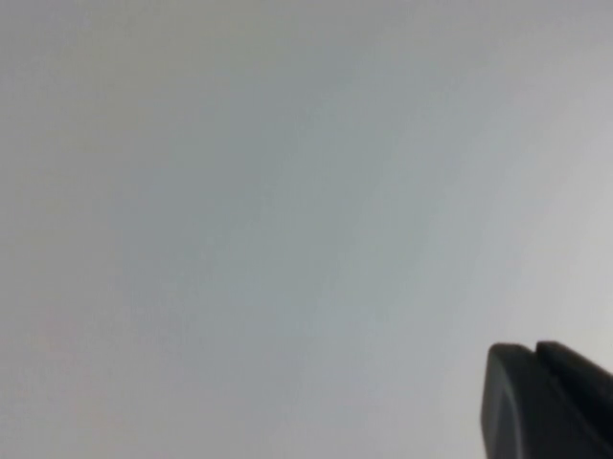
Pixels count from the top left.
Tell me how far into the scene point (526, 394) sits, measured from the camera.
9.0 centimetres.
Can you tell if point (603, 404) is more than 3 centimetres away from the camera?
Yes.
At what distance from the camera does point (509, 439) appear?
9.6 centimetres.
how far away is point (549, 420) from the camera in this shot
8.2 centimetres.
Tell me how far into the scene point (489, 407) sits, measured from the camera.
11.1 centimetres.
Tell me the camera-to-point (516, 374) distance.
9.6 centimetres.
